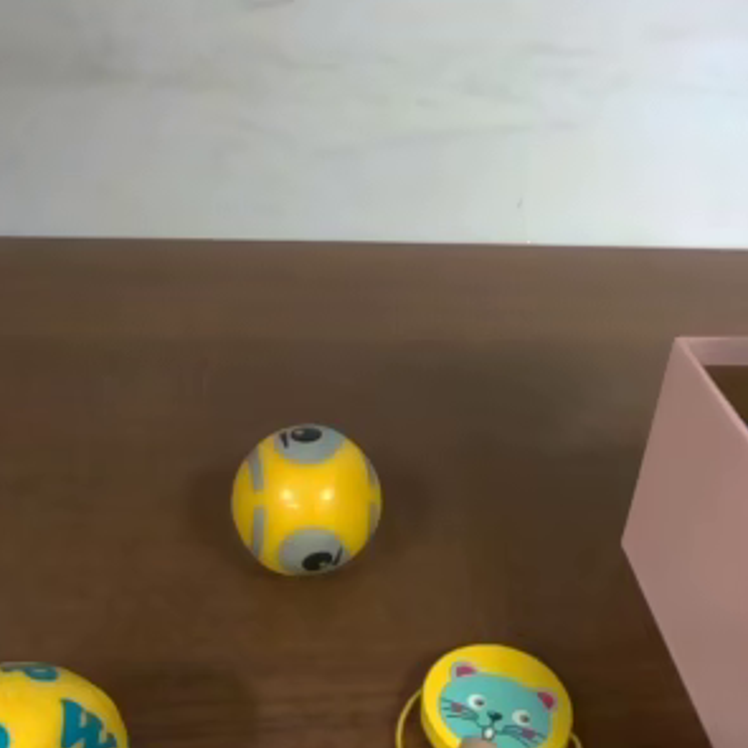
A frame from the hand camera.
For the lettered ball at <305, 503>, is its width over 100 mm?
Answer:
no
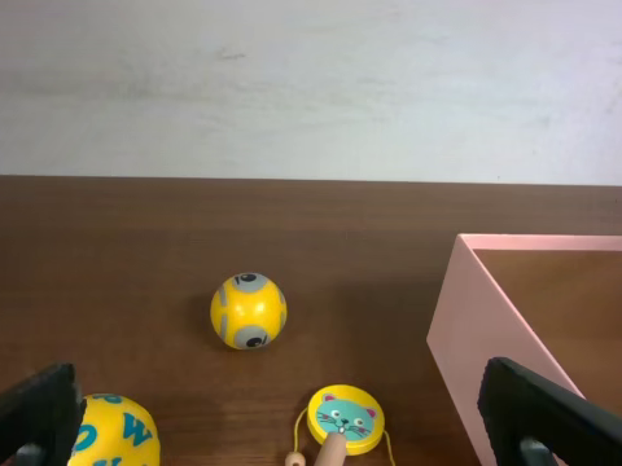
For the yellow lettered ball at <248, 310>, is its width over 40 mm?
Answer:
yes
